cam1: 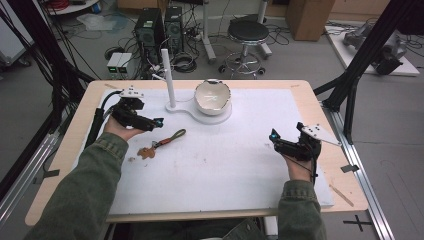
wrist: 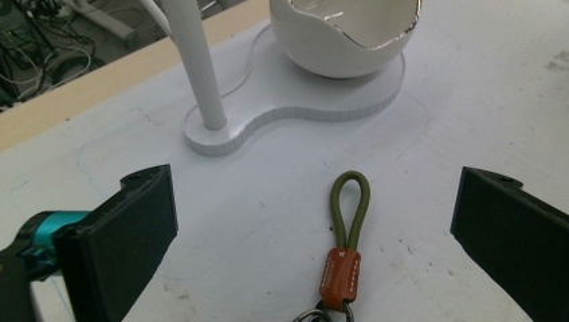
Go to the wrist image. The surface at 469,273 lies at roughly 0.204 m from the camera.
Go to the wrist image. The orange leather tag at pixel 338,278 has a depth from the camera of 0.187 m.
